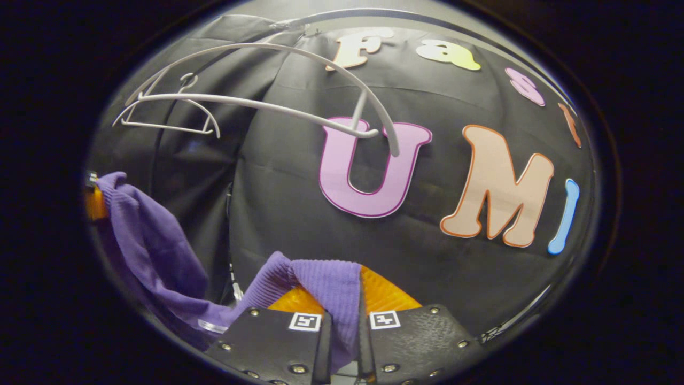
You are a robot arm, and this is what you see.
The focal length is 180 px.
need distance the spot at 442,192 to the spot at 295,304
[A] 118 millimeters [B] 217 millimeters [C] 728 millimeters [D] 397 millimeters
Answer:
[D]
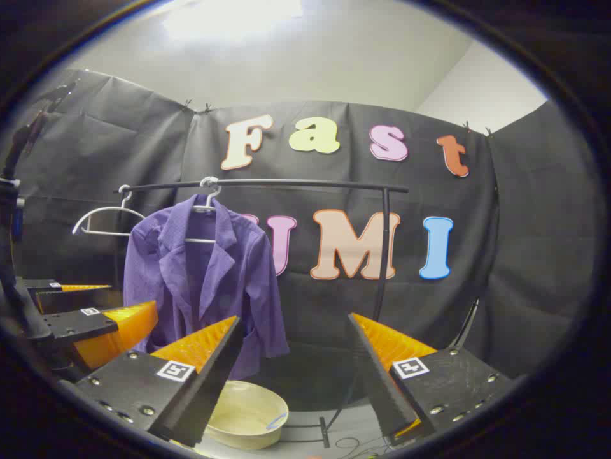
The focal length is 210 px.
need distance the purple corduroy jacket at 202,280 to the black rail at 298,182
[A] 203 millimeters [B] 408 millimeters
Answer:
[B]
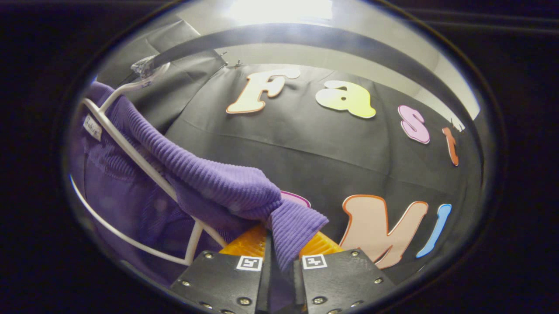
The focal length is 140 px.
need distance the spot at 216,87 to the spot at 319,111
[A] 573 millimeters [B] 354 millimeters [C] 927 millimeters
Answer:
[A]
